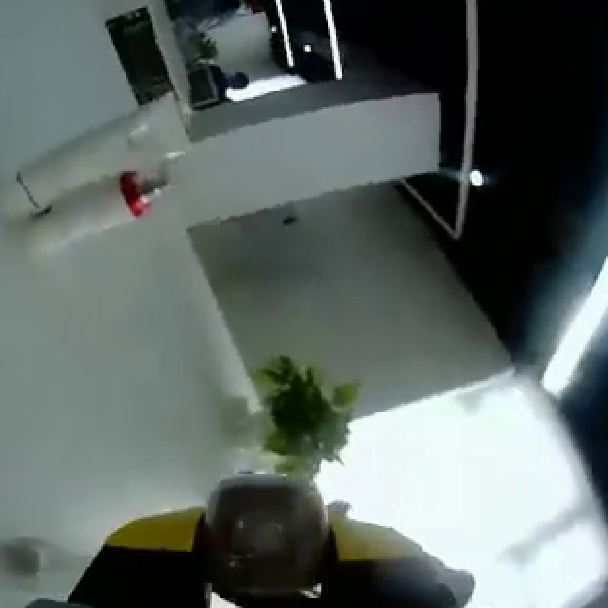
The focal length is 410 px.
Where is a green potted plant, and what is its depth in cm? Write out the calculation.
Position in the image: (309, 414)
Edges: (266, 410), (347, 430)
Apparent span = sqrt((347 - 266)^2 + (430 - 410)^2) = 83 px
Physical span ≈ 24.9 cm
Distance = focal length * physical span / apparent span = 410 * 24.9 / 83 = 123.0 cm
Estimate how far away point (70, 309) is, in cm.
41.6
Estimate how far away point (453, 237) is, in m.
3.253
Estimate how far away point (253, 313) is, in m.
3.172
